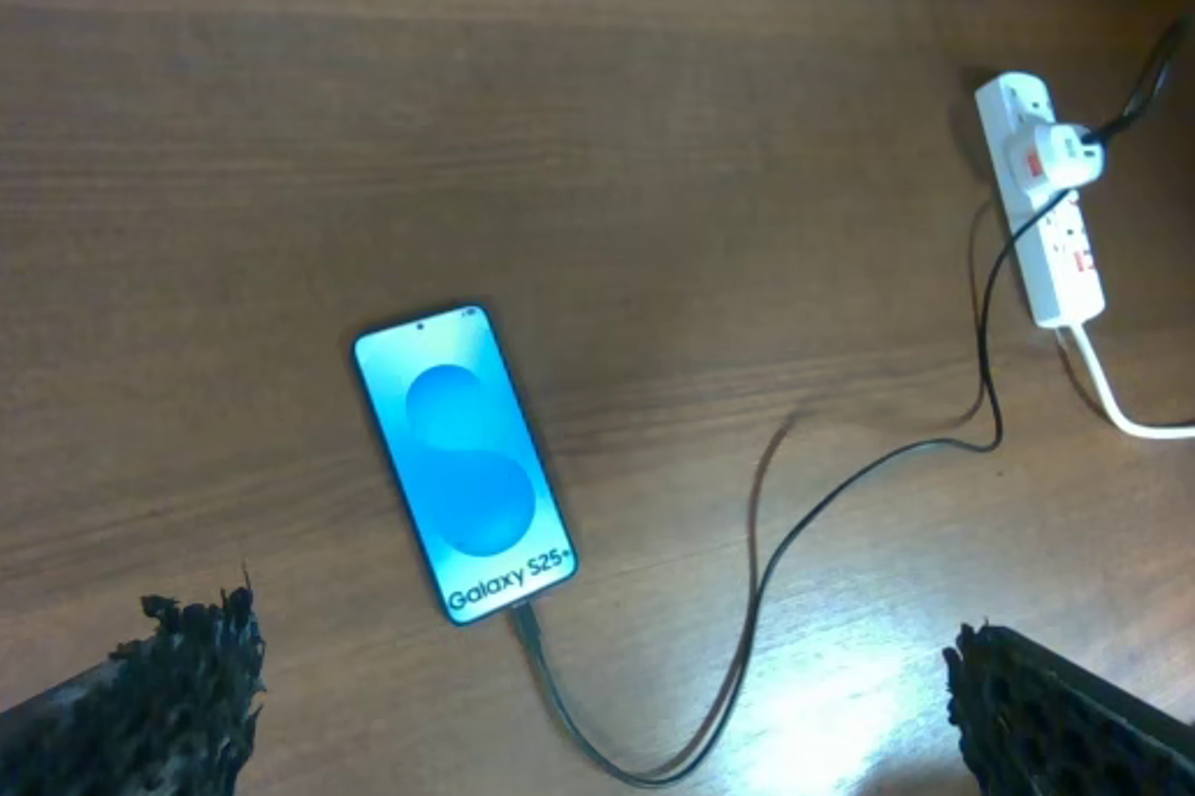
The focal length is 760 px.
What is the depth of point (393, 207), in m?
0.413
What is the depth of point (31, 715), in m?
0.064
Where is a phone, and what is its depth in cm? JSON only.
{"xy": [430, 363], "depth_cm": 39.8}
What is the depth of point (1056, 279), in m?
0.586
